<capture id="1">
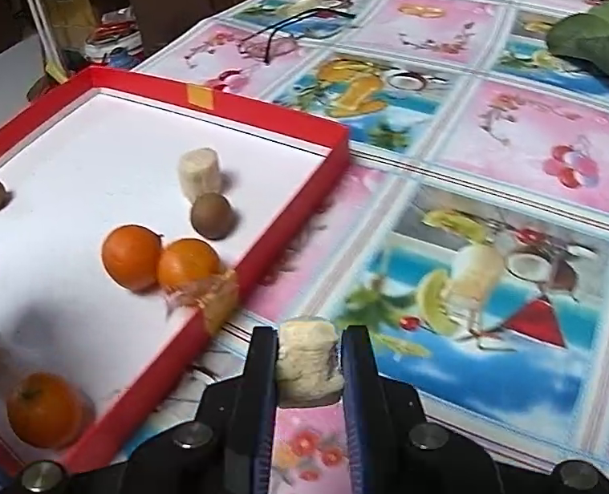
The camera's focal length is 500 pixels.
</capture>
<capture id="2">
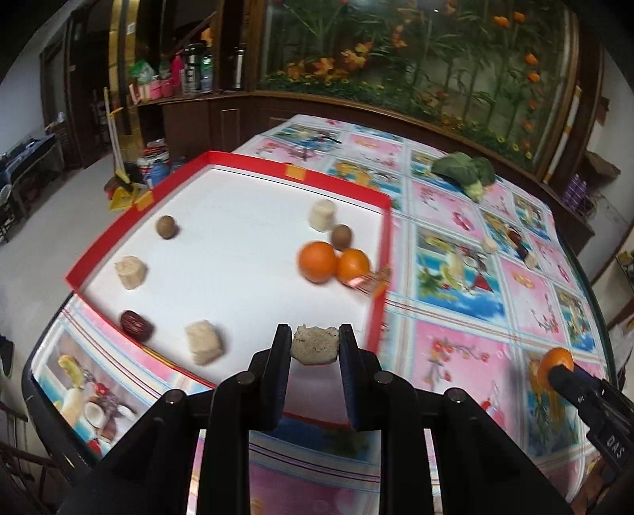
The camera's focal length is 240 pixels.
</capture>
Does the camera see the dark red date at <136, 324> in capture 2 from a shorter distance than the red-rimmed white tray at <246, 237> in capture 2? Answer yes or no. yes
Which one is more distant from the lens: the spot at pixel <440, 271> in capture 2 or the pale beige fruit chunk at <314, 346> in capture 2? the spot at pixel <440, 271> in capture 2
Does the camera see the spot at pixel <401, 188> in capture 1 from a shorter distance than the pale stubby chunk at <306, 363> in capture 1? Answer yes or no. no
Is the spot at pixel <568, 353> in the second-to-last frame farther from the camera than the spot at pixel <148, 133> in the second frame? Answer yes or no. no
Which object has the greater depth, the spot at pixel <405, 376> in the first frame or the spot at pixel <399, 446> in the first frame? the spot at pixel <405, 376> in the first frame
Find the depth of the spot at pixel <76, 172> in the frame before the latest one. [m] approximately 0.323 meters
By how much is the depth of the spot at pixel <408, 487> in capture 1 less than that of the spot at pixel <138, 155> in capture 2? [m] 1.405 meters
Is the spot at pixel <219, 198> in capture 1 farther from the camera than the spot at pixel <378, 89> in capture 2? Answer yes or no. no
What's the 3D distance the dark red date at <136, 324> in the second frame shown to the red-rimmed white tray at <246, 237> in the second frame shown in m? approximately 0.130 meters
